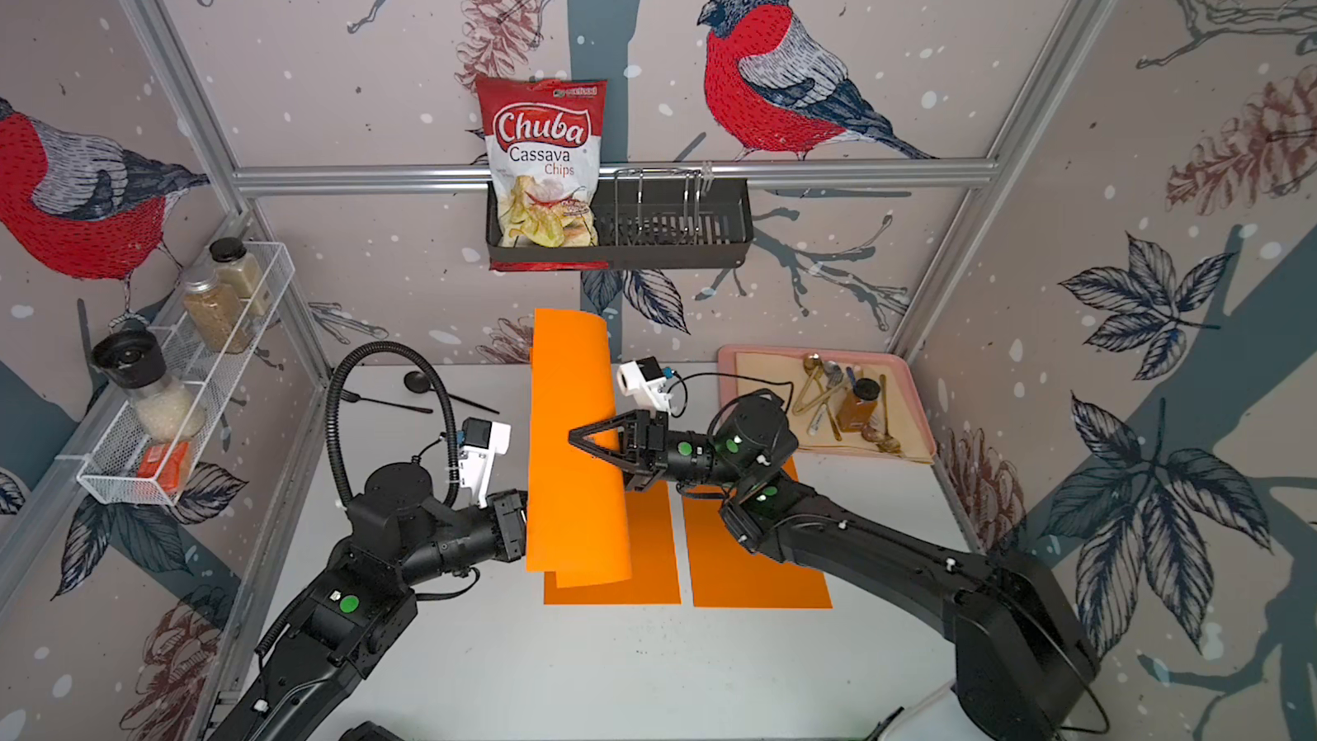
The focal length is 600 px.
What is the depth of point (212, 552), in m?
0.92
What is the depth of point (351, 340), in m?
1.23
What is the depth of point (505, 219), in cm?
89.7
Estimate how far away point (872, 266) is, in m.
1.12
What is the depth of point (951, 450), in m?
1.10
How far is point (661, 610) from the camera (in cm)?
90.7
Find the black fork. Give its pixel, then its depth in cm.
(347, 396), 119.8 cm
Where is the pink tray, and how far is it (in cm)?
(728, 356), 124.4 cm
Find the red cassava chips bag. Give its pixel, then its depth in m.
(545, 136), 0.833 m
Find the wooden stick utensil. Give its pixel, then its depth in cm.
(883, 378), 120.0 cm
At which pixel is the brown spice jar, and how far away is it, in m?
(215, 307), 0.760 m
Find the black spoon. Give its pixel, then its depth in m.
(415, 382), 1.184 m
